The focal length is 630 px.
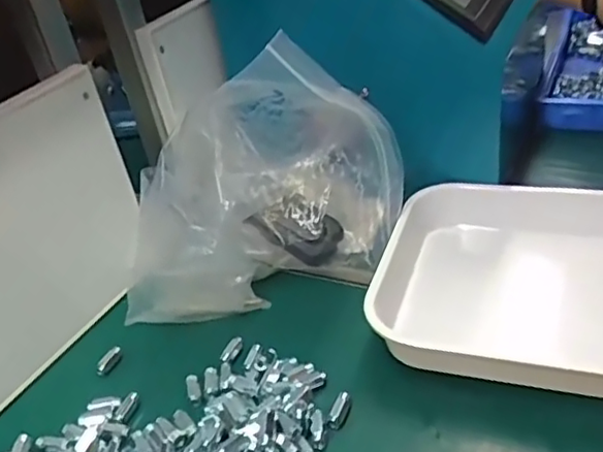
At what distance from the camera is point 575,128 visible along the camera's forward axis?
0.788 meters

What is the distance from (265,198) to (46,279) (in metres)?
0.238

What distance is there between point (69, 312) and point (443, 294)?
0.386 m

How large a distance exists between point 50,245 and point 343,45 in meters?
0.381

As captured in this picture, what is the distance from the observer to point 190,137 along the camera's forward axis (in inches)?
26.13

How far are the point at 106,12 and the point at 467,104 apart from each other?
0.396m

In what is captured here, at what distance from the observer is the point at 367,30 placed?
665 mm

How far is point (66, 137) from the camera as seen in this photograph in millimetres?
590

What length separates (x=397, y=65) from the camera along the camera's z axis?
69.9cm

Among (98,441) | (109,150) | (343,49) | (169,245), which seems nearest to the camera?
(98,441)

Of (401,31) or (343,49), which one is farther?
(343,49)

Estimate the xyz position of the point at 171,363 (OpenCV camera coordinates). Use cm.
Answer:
(-11.2, 11.9, 54.6)

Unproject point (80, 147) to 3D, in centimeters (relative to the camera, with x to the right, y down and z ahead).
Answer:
(-20.9, -7.5, 59.7)

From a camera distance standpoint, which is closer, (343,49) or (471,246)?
(471,246)

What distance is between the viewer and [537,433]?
1.481ft

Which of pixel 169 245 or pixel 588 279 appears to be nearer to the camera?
pixel 169 245

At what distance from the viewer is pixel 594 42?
3.150 feet

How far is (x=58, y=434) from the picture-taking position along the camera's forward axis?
0.495 meters

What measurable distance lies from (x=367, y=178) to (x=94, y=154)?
262mm

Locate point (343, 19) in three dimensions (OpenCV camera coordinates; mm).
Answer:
(44, -217, 662)

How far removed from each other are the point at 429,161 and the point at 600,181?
0.720 ft

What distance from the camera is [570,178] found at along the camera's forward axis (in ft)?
2.366

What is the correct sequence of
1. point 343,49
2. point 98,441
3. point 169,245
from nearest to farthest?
point 98,441, point 169,245, point 343,49
